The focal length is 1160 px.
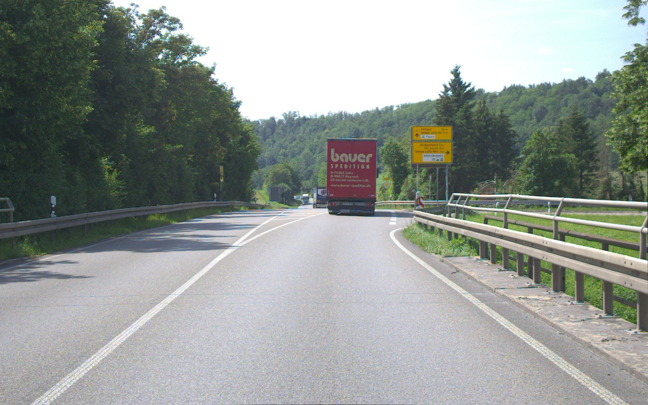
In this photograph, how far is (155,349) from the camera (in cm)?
1069

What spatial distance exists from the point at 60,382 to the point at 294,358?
85.2 inches

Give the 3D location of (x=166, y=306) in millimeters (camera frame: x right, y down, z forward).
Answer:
(-1940, 1338, 14419)

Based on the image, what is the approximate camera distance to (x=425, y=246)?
1114 inches

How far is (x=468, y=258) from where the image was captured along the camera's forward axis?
22.5m

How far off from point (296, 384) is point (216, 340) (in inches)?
103

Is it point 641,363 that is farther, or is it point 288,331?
point 288,331

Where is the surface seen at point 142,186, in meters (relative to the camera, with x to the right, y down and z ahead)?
(-8.40, -0.58, 54.10)

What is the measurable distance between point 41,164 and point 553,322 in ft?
84.1

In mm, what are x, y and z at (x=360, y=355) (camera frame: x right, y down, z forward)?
(349, 1401, 10356)

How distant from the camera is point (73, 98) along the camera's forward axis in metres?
31.7

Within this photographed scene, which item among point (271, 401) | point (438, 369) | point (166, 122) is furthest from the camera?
point (166, 122)

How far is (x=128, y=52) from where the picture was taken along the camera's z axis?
43931 mm

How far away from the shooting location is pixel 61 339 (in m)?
11.4

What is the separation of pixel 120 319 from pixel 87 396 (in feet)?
15.7

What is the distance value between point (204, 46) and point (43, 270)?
50.8 metres

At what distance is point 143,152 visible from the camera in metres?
54.4

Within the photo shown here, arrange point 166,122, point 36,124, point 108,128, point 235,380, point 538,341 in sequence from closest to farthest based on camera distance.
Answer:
point 235,380 < point 538,341 < point 36,124 < point 108,128 < point 166,122

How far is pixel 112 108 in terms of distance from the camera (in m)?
42.8

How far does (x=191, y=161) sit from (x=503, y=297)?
2254 inches

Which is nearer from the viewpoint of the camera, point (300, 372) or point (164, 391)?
point (164, 391)

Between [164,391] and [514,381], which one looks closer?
[164,391]

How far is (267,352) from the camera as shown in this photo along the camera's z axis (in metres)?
10.5
